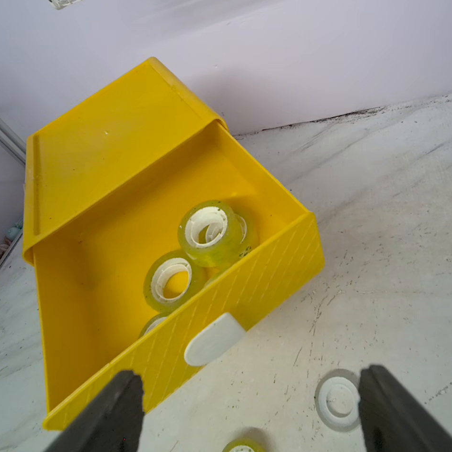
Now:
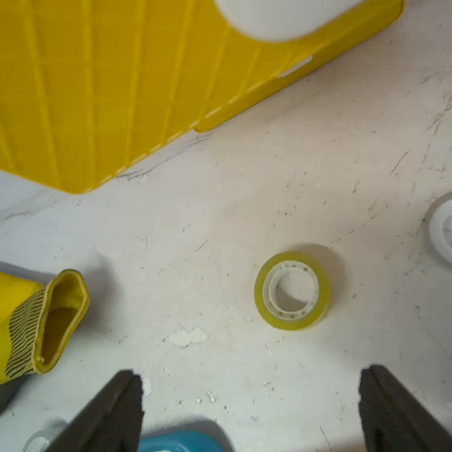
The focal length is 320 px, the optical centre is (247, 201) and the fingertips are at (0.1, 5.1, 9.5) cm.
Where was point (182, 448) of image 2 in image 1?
out of view
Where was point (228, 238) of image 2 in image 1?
[194, 435]
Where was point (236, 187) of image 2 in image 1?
[196, 391]
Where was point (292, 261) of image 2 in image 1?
[240, 446]
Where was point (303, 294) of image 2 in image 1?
out of view
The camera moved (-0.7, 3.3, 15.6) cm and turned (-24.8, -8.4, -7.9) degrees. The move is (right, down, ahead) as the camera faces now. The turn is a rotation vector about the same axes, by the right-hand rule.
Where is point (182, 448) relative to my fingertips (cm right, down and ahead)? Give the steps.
In image 1: out of view, so can't triangulate
Estimated depth ≈ 19.7 cm
Right of the camera ≈ -4.0 cm
Down from the camera ≈ 14.2 cm
Offset = (right, down, depth) - fingertips = (-4.0, 14.2, 19.7) - (0.1, 5.1, 9.5) = (-4.1, 9.1, 10.2) cm
Between the fingers? no
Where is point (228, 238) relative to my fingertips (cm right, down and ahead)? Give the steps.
In image 1: (194, 435)
Lens distortion: small, but non-square pixels can throw off triangulation
Estimated depth ≈ 24.8 cm
Right of the camera ≈ -1.5 cm
Down from the camera ≈ 2.6 cm
Offset = (right, down, depth) - fingertips = (-1.5, 2.6, 24.8) - (0.1, 5.1, 9.5) = (-1.6, -2.5, 15.3) cm
Between the fingers? no
